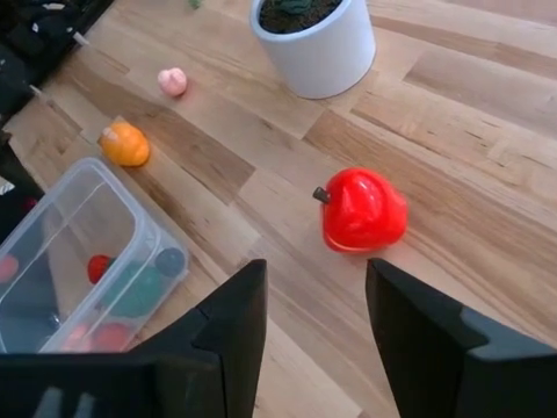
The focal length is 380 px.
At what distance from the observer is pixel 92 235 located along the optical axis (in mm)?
408

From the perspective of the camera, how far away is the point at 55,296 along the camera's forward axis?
1.266ft

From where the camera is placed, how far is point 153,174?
40.7cm

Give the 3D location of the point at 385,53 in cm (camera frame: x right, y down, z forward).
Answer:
(9.8, -14.2, 34.2)

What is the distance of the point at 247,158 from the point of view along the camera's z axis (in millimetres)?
361

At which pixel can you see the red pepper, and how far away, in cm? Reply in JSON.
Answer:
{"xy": [363, 209], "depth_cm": 23.8}

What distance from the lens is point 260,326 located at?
0.295 ft

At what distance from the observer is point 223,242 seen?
33.4 cm

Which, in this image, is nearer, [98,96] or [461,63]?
[461,63]

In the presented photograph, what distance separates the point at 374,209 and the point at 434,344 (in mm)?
177

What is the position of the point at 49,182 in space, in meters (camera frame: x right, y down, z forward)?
(-0.293, -0.033, 0.482)

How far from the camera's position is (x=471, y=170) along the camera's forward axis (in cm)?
26.9

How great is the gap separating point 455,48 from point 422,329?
316 millimetres

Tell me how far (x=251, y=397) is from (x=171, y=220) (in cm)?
30.6

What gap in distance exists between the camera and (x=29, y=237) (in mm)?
323

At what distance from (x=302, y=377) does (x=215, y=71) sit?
33.8 cm

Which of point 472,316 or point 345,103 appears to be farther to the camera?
point 345,103

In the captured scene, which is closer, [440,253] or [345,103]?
[440,253]
